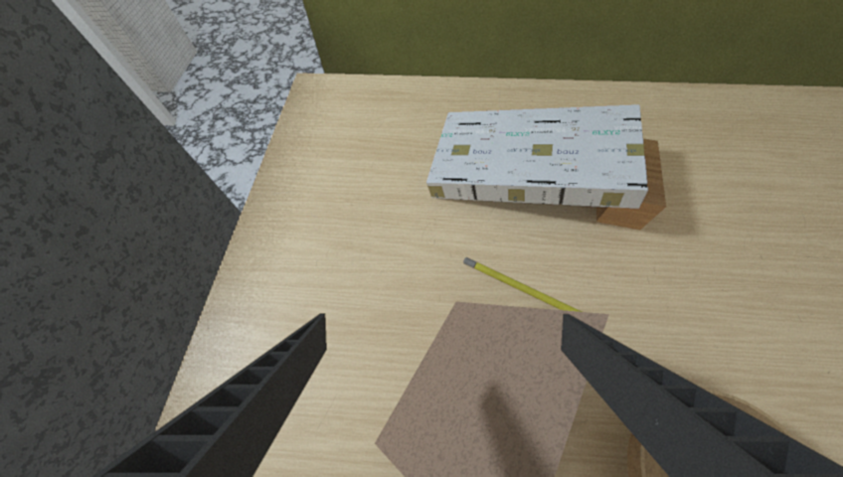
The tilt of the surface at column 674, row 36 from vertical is 0 deg.
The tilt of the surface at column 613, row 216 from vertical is 0 deg.
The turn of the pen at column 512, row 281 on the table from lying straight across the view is 29 deg.
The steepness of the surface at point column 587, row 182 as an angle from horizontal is 14 deg.
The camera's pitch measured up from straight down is 29 deg.
